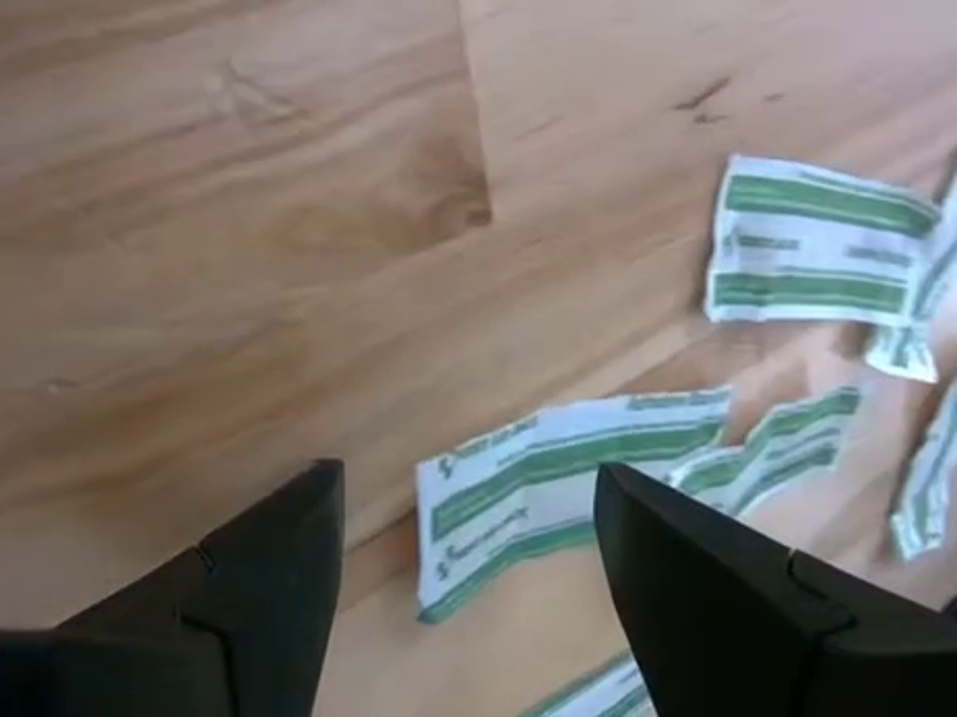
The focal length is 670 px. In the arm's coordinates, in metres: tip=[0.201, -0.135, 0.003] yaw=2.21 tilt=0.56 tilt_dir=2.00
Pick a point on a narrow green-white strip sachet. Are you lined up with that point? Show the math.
Narrow green-white strip sachet: pixel (507, 488)
Where the gripper would land: (450, 478)
Error right in the image ≈ 0.012 m
Error up in the image ≈ -0.007 m
Image right, in the arm's axes = (cos(yaw), sin(yaw)) = (cos(2.21), sin(2.21)) = (-0.597, 0.803)
Image up, in the arm's axes = (-sin(yaw), cos(yaw)) = (-0.803, -0.597)
Move = error right × image right + error up × image up = 0.012 × (-0.597, 0.803) + (-0.007) × (-0.803, -0.597) = (-0.002, 0.014) m
Goal = tip + move = (0.201, -0.135) + (-0.002, 0.014) = (0.199, -0.121) m
Length of the move = √((-0.002)² + 0.014²) = 0.014 m
Lined up (within 0.02 m)? 0.014 < 0.02, so yes
